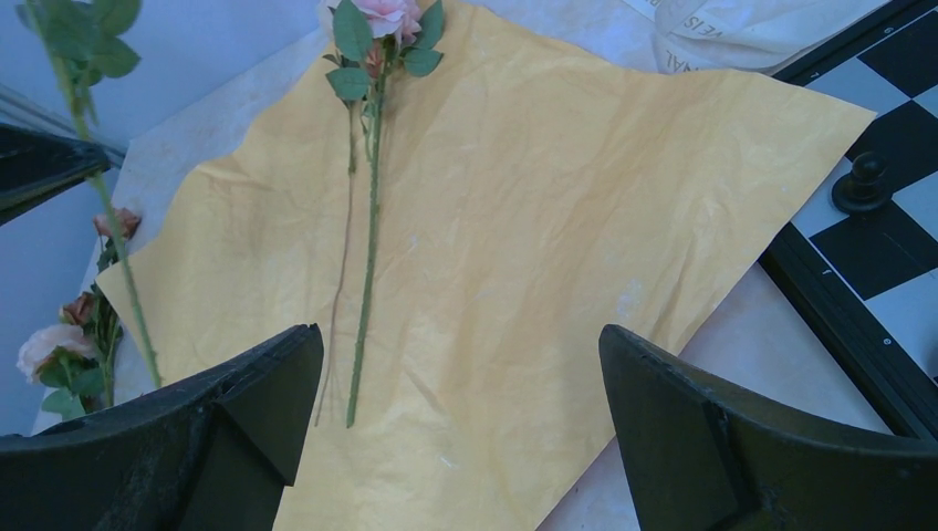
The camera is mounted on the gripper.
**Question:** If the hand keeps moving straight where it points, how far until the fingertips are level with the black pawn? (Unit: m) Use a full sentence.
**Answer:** The fingertips would draw level with the black pawn after a forward move of 0.076 metres.

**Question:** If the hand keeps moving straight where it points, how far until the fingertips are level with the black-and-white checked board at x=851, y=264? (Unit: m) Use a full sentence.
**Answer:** The fingertips would draw level with the black-and-white checked board after a forward move of 0.053 metres.

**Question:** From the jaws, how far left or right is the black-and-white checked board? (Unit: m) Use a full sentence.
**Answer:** Laterally, the black-and-white checked board lies away from the gripper tips by 0.171 metres right.

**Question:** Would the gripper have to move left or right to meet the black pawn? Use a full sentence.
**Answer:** For alignment with the black pawn, the direction of travel is right.

